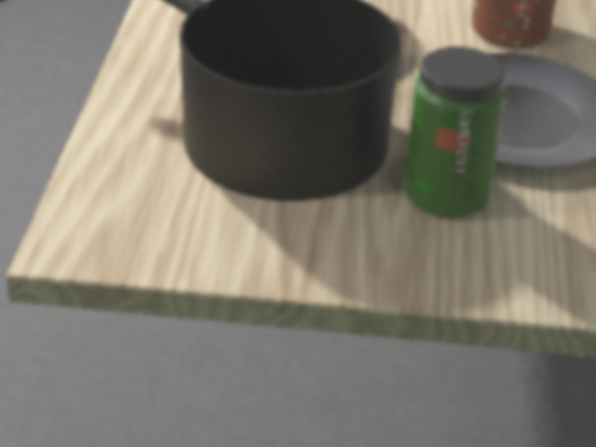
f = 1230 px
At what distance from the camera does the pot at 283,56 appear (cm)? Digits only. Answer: 121
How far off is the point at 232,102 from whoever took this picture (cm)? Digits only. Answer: 103
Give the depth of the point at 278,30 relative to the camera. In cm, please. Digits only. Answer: 120
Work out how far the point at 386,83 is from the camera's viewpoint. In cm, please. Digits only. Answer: 106
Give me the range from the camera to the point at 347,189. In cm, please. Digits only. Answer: 110
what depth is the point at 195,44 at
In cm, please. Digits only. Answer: 114
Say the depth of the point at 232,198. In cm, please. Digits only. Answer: 109
